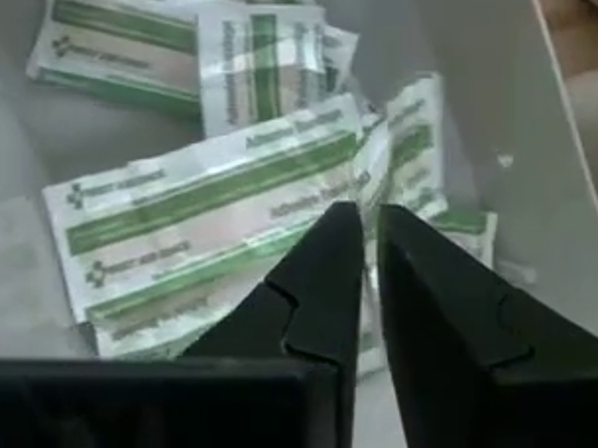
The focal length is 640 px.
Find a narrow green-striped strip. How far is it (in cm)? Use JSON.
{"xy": [162, 209], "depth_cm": 16.0}
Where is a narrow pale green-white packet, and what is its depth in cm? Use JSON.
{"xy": [262, 65], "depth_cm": 17.0}
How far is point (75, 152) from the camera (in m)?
0.176
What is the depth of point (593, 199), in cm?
15.8
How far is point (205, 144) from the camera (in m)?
0.163
